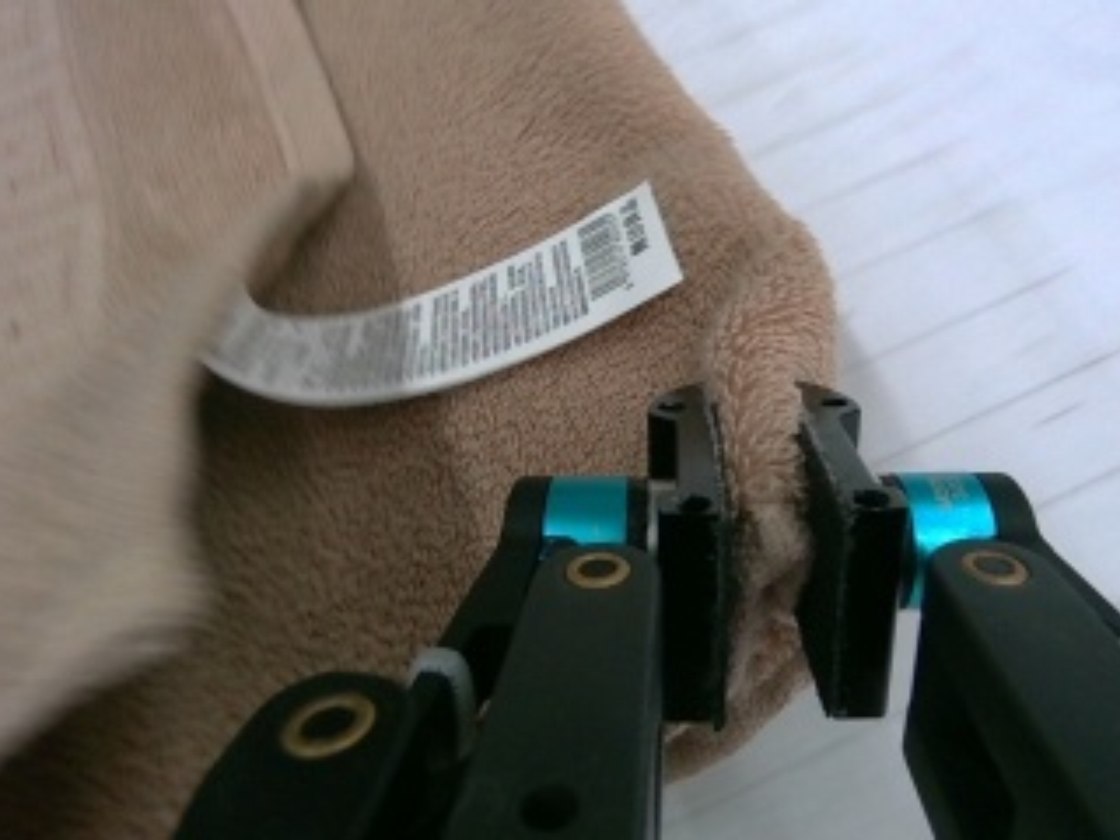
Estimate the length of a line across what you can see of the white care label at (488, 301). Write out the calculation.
Actual size ≈ 9.5 cm
Endpoints: (219, 377), (671, 250)
Size in the image = √((671 − 219)² + (377 − 250)²) = 470 px
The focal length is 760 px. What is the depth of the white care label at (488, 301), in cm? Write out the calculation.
Depth = focal length × actual size ÷ size in the image = 760 × 9.5 ÷ 470 = 15.4 cm
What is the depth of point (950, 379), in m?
0.144
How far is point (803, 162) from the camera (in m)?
0.172
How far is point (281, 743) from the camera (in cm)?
5.3
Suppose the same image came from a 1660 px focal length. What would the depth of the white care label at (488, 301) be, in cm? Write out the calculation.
Depth = focal length × actual size ÷ size in the image = 1660 × 9.5 ÷ 470 = 33.6 cm
